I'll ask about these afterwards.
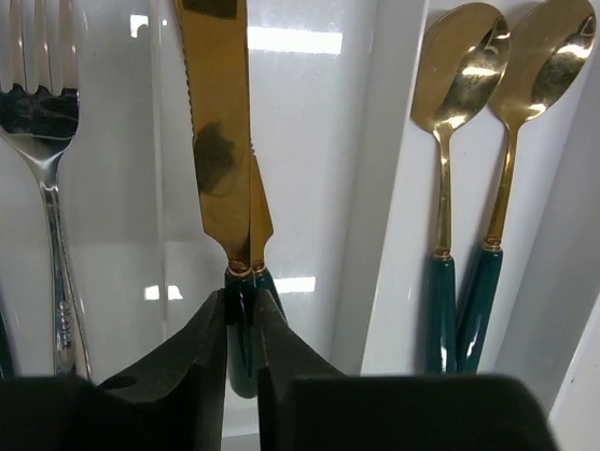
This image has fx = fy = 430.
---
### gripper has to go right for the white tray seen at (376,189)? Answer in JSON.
{"value": true}

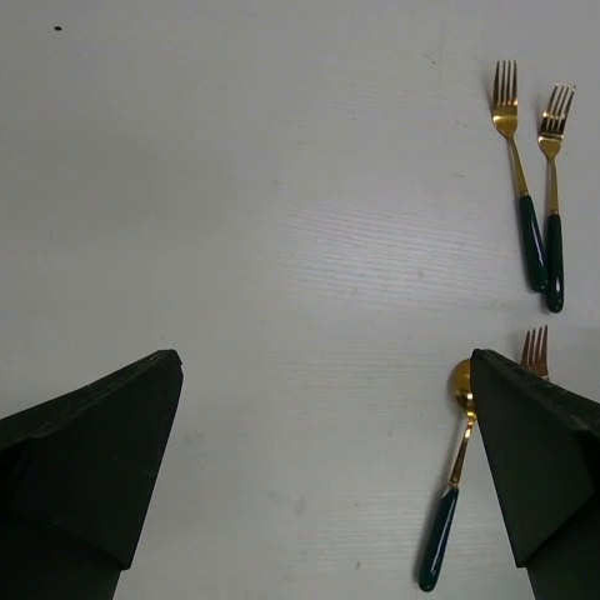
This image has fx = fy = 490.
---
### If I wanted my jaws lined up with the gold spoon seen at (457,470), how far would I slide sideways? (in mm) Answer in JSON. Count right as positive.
{"right_mm": 97}

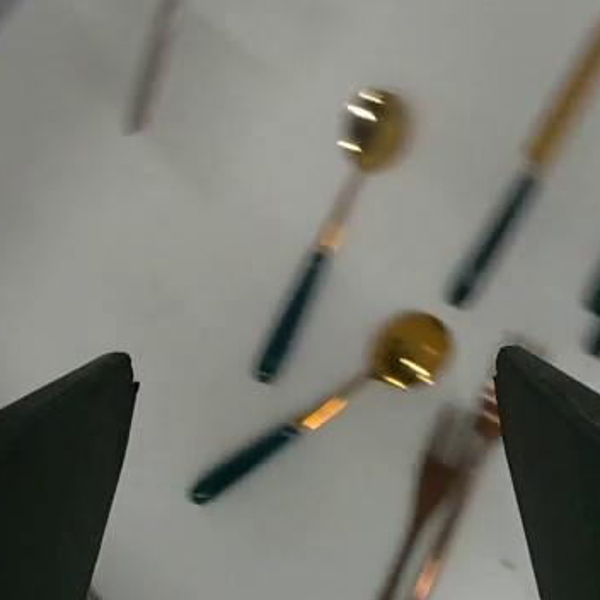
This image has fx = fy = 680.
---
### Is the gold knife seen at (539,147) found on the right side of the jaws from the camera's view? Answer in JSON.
{"value": true}

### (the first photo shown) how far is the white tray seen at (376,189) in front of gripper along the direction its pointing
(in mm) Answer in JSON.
{"value_mm": 42}

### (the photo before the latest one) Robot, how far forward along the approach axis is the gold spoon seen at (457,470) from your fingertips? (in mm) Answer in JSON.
{"value_mm": 59}

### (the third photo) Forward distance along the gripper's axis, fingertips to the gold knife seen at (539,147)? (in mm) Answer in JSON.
{"value_mm": 210}

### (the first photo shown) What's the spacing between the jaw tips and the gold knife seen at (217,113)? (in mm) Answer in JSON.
{"value_mm": 64}

